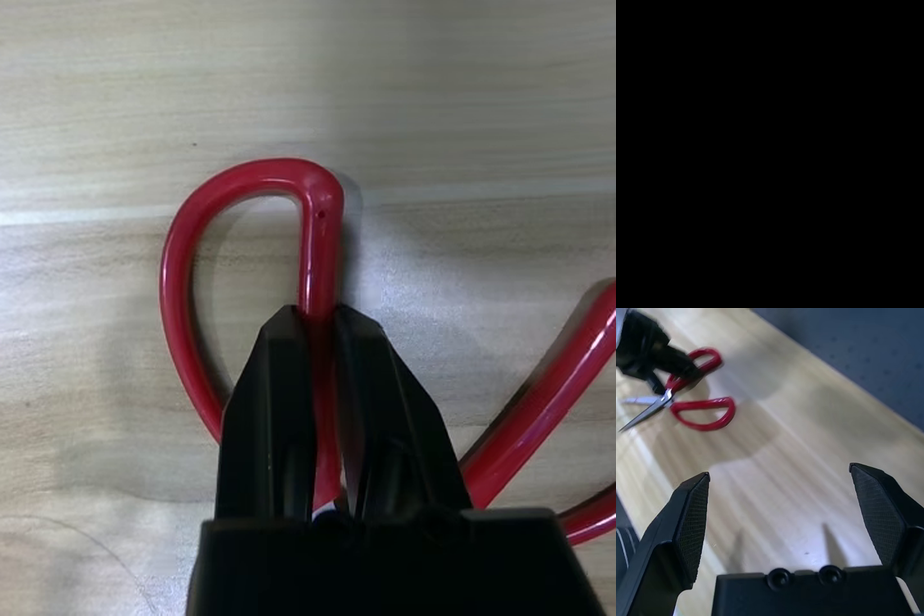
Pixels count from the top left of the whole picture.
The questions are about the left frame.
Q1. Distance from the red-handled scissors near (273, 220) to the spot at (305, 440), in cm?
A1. Straight line: 7.0 cm.

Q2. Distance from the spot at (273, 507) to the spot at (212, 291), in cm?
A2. Straight line: 7.7 cm.

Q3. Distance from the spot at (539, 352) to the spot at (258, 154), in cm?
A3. Straight line: 9.3 cm.

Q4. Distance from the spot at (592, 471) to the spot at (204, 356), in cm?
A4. Straight line: 11.6 cm.

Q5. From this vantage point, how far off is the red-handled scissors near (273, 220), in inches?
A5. 5.4 in.

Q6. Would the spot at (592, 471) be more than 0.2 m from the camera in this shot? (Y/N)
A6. N

